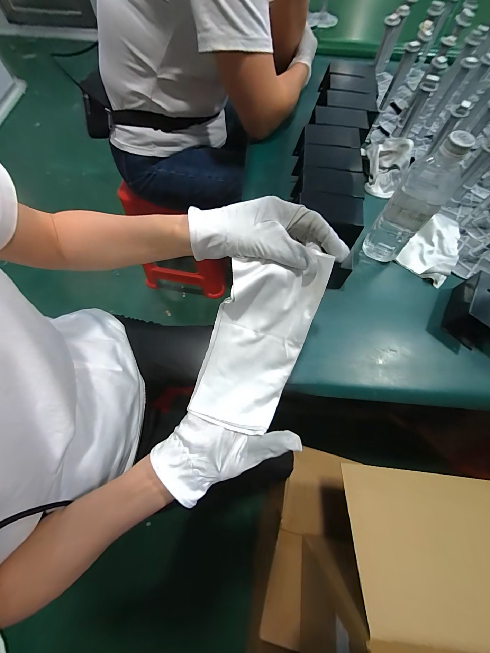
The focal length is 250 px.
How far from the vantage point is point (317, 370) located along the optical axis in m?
0.39

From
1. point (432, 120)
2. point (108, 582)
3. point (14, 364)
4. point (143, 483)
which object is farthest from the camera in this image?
point (108, 582)

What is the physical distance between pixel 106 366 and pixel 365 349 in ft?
1.40

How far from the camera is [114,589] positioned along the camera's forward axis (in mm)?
830

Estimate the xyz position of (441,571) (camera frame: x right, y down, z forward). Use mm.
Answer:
(279, 349, 353)

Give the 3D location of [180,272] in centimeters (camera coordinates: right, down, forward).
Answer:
(-29.0, -24.5, 111.4)

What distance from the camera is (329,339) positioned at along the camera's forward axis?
0.41m

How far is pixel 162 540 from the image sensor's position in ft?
2.88

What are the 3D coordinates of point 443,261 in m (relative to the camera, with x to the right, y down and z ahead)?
(0.370, -0.120, 0.462)

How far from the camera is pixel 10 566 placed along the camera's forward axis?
253 mm

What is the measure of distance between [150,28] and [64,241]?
18.50 inches

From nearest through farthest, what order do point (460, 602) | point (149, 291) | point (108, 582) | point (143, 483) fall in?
1. point (143, 483)
2. point (460, 602)
3. point (108, 582)
4. point (149, 291)

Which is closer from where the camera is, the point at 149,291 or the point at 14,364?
the point at 14,364

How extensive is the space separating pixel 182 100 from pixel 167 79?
4.5 centimetres

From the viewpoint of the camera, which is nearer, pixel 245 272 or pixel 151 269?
pixel 245 272

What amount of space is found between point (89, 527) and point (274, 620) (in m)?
0.56

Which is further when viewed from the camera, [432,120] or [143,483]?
[432,120]

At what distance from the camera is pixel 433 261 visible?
0.46 m

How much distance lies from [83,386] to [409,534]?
21.33 inches

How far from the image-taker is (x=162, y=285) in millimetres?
1264

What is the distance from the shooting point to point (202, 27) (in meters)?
0.42

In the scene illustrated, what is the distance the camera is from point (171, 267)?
1.10 meters

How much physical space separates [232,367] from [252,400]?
0.05 m
